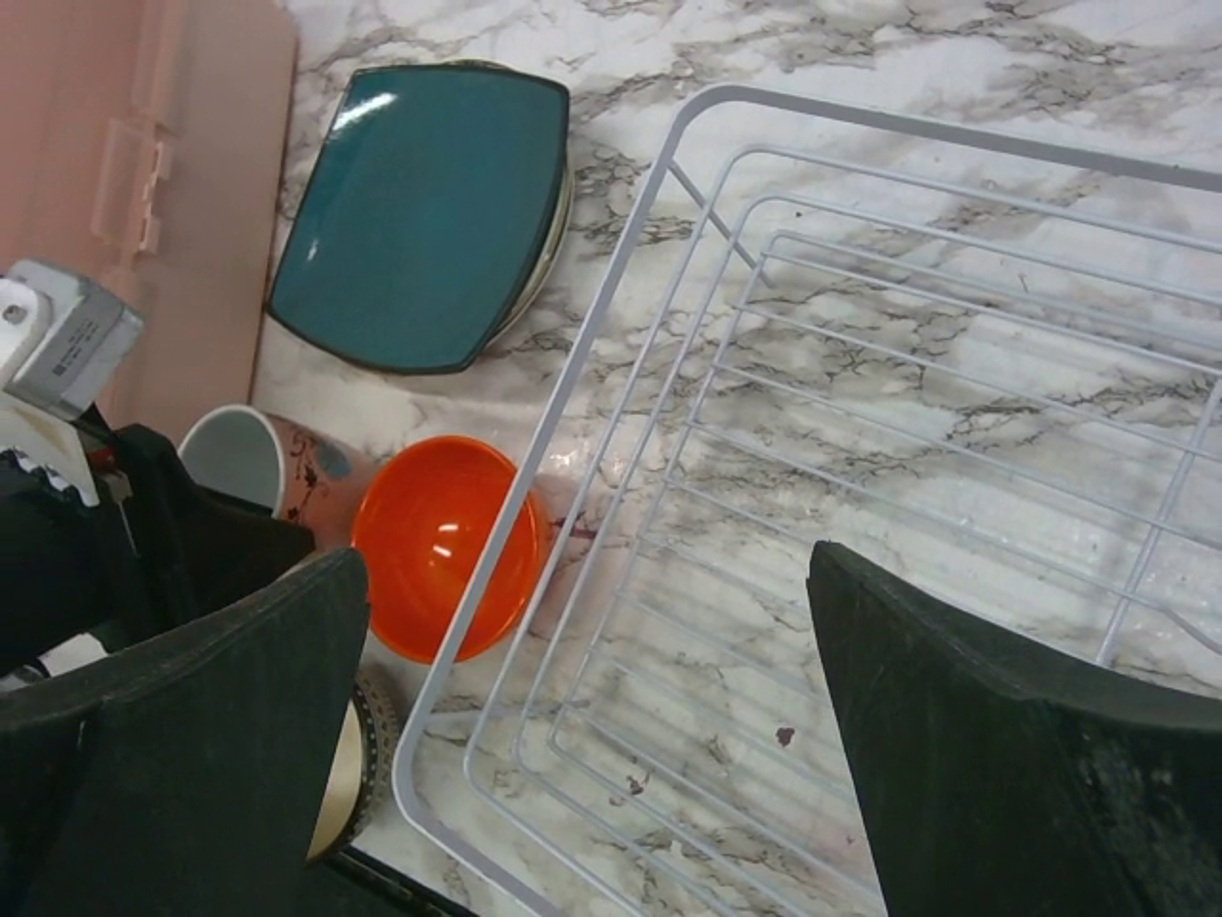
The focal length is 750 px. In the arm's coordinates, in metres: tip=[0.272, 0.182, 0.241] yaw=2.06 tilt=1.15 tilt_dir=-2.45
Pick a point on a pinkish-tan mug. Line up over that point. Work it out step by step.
Pinkish-tan mug: at (243, 453)
Going straight down, the gripper lands at: (796, 605)
Offset right in the picture: about -0.273 m
Offset up in the picture: about 0.084 m
Picture right, in the arm's axes = (cos(yaw), sin(yaw)) = (cos(2.06), sin(2.06)) = (-0.470, 0.883)
Picture up, in the arm's axes = (-sin(yaw), cos(yaw)) = (-0.883, -0.470)
Move = offset right * picture right + offset up * picture up = -0.273 * (-0.470, 0.883) + 0.084 * (-0.883, -0.470) = (0.054, -0.281) m
Goal = tip + move = (0.272, 0.182) + (0.054, -0.281) = (0.326, -0.099) m
Length of the move = sqrt(0.054^2 + (-0.281)^2) = 0.286 m
Lined up before moving (within 0.02 m)? 0.286 >= 0.02, so no
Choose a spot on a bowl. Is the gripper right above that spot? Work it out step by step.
Bowl: at (430, 507)
Going straight down, the gripper lands at: (796, 605)
Offset right in the picture: about -0.185 m
Offset up in the picture: about 0.055 m
Picture right, in the arm's axes = (cos(yaw), sin(yaw)) = (cos(2.06), sin(2.06)) = (-0.470, 0.883)
Picture up, in the arm's axes = (-sin(yaw), cos(yaw)) = (-0.883, -0.470)
Move = offset right * picture right + offset up * picture up = -0.185 * (-0.470, 0.883) + 0.055 * (-0.883, -0.470) = (0.038, -0.189) m
Goal = tip + move = (0.272, 0.182) + (0.038, -0.189) = (0.310, -0.007) m
Length of the move = sqrt(0.038^2 + (-0.189)^2) = 0.193 m
Lined up (within 0.02 m)? 0.193 >= 0.02, so no
